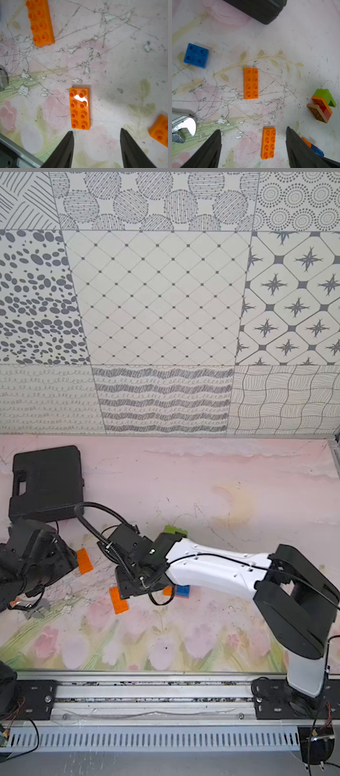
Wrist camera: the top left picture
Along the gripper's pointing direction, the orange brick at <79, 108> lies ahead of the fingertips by 0.054m.
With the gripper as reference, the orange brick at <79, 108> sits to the left.
